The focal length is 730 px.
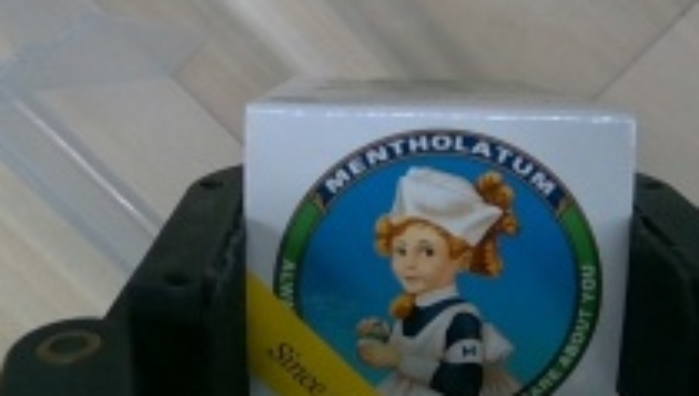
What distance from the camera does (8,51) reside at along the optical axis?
20.6 cm

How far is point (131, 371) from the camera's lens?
2.65 inches

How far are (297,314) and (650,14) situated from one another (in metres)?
0.161

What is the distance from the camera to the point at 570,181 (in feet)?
0.277

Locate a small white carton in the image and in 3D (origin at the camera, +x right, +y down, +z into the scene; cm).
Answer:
(437,277), at (1.0, 0.9, 8.6)

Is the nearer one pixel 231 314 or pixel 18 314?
pixel 231 314

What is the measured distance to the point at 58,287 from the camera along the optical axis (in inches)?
8.64

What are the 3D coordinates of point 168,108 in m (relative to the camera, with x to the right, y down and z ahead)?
(-0.052, -0.026, 0.209)

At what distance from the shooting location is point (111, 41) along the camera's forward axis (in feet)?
0.675

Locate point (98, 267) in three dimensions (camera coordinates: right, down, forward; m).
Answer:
(-0.075, 0.021, 0.218)

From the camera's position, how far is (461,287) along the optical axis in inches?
3.39

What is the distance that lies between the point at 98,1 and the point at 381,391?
0.158 meters

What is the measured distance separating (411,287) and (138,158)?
14.5 cm

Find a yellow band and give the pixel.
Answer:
(324, 377)

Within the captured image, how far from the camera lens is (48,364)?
0.068 meters

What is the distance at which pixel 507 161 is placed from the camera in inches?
3.30

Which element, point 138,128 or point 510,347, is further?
point 138,128

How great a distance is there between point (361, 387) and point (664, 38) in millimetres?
161
